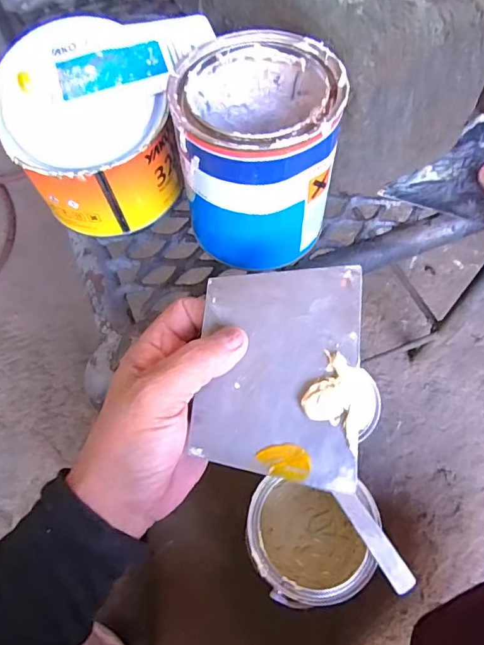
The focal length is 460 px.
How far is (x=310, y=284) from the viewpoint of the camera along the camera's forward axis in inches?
10.47

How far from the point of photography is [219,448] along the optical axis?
24.8 cm

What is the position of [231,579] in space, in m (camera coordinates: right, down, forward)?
(-0.015, 0.369, 0.671)

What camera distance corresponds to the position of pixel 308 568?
69.1cm

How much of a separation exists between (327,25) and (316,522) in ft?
2.143

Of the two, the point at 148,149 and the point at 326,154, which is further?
the point at 148,149

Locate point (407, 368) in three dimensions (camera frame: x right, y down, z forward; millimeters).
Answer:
(291, 80, 819)

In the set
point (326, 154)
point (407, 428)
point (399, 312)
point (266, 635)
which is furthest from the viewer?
point (399, 312)

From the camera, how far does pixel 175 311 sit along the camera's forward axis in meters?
0.281

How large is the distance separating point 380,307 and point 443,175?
1.626 feet

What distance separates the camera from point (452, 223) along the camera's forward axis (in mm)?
366

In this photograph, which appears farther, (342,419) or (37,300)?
(37,300)

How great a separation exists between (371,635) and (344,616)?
0.047 meters

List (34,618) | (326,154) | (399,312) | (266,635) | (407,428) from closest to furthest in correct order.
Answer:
1. (34,618)
2. (326,154)
3. (266,635)
4. (407,428)
5. (399,312)

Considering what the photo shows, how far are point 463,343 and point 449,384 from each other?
3.49 inches

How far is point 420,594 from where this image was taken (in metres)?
0.681

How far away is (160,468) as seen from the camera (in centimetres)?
23.6

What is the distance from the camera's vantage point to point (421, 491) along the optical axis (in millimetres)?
737

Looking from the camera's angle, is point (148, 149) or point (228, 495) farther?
point (228, 495)

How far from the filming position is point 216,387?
0.257 m

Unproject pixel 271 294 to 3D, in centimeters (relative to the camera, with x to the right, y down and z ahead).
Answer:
(1.7, -1.6, 26.6)

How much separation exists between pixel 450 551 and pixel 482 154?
1.905 feet

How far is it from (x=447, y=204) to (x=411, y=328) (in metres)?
0.522
